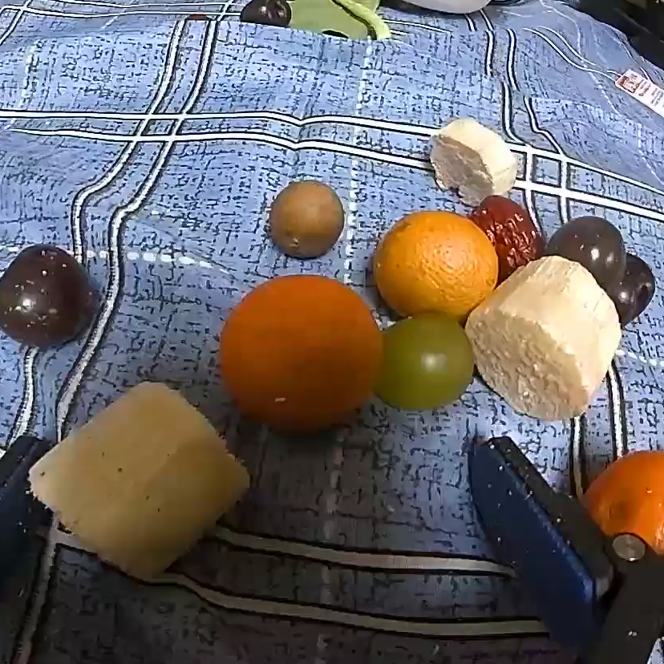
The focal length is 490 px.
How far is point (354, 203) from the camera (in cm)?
15.8
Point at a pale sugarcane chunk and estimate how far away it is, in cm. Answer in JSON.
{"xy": [139, 479], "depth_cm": 8.1}
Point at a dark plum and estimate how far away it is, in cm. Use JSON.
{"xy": [43, 296], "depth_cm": 11.6}
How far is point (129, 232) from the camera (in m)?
0.149
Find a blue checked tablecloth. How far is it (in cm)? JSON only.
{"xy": [188, 94], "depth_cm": 20.0}
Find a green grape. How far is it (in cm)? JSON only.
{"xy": [428, 362], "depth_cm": 10.8}
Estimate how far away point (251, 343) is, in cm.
9.9
